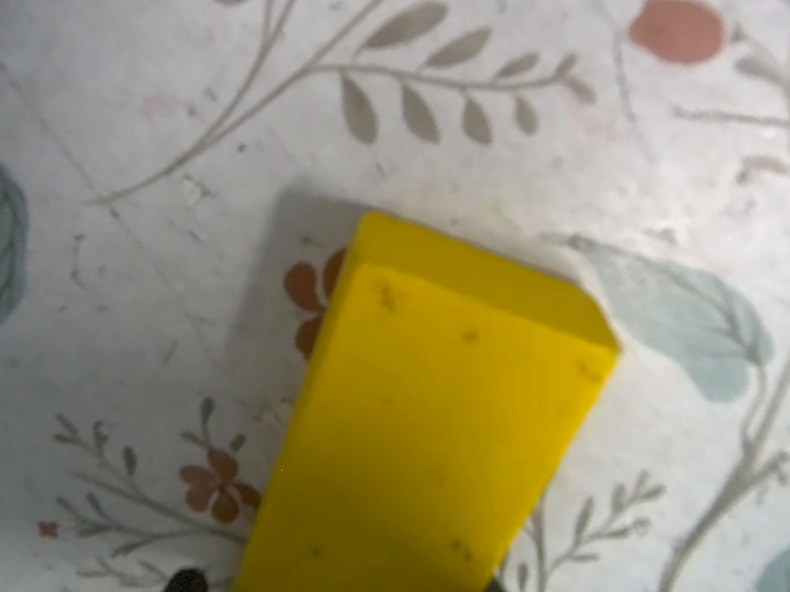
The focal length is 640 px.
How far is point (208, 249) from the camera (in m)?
0.081
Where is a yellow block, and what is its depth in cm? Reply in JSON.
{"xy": [462, 352], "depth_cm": 6.7}
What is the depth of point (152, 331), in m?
0.087
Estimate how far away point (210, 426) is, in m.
0.092
